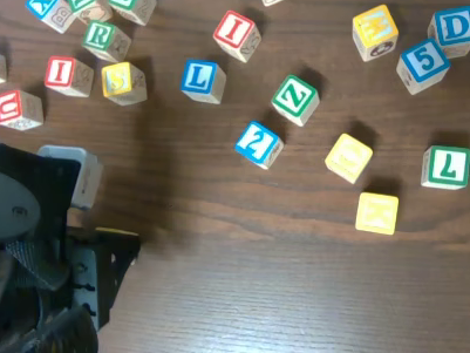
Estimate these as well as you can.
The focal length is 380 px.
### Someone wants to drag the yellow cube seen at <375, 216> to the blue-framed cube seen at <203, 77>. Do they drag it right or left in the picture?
left

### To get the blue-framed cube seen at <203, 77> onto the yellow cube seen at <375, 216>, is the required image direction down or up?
down

